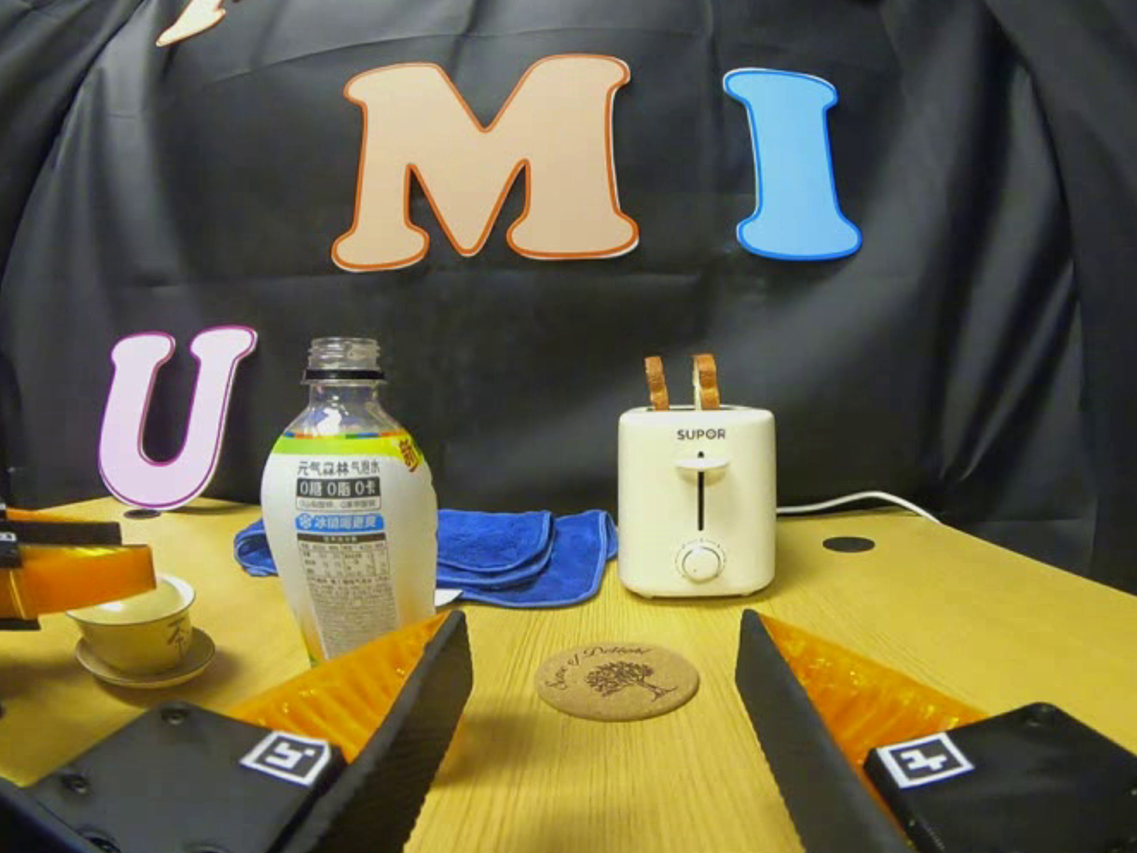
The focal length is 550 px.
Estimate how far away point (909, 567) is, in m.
0.443
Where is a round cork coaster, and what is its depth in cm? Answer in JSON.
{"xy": [610, 682], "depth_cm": 27.8}
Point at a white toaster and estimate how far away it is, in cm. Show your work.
Location: (694, 453)
Edge pixels: (619, 501), (775, 501)
Span in pixels = 775 - 619 = 156 px
Physical span: about 12.2 cm
Depth = focal length * physical span / span in pixels = 550 * 12.2 / 156 = 43.0 cm
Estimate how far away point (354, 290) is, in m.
0.627
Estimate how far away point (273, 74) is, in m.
0.580
